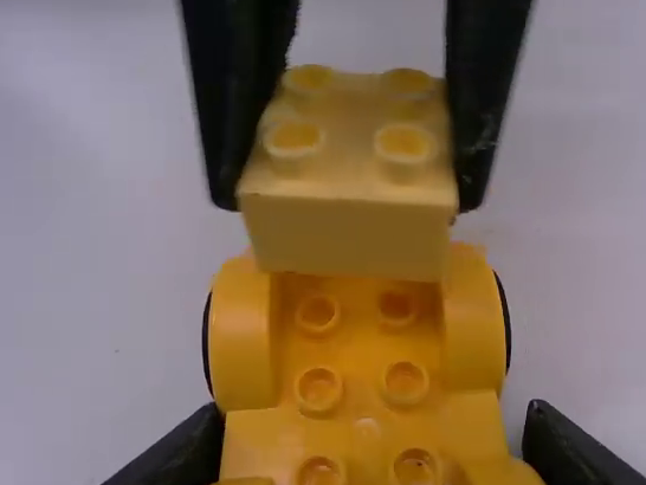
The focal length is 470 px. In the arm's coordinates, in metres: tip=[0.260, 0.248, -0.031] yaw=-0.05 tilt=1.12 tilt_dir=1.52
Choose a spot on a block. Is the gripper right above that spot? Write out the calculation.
Block: at (349, 226)
Going straight down, the gripper lands at: (378, 429)
Gap right in the image ≈ -0.005 m
Gap up in the image ≈ 0.018 m
Image right, in the arm's axes = (cos(yaw), sin(yaw)) = (cos(-0.05), sin(-0.05)) = (0.999, -0.050)
Image up, in the arm's axes = (-sin(yaw), cos(yaw)) = (0.050, 0.999)
Move = gap right × image right + gap up × image up = -0.005 × (0.999, -0.050) + 0.018 × (0.050, 0.999) = (-0.004, 0.018) m
Goal = tip + move = (0.260, 0.248) + (-0.004, 0.018) = (0.256, 0.266) m
Distance to move = √((-0.004)² + 0.018²) = 0.018 m
Lined up (within 0.02 m)? 0.018 < 0.02, so yes
